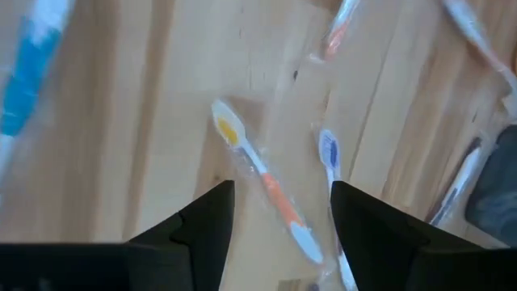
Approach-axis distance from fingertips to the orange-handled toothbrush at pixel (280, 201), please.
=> 8.8 centimeters
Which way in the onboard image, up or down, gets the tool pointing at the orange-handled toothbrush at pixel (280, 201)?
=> down
